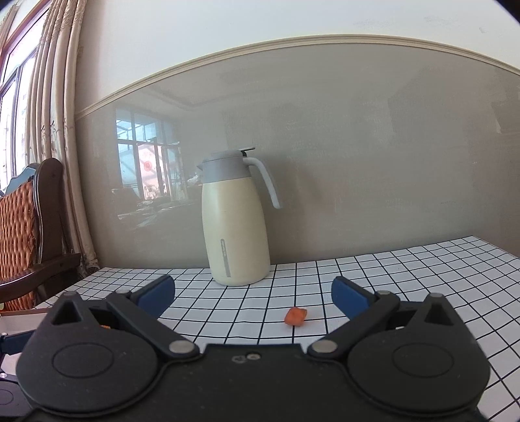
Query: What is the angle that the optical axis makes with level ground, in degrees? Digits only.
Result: 9
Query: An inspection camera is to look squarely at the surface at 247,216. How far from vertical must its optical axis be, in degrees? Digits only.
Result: 84
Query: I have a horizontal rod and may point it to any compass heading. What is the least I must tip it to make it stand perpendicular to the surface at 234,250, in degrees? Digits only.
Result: 5
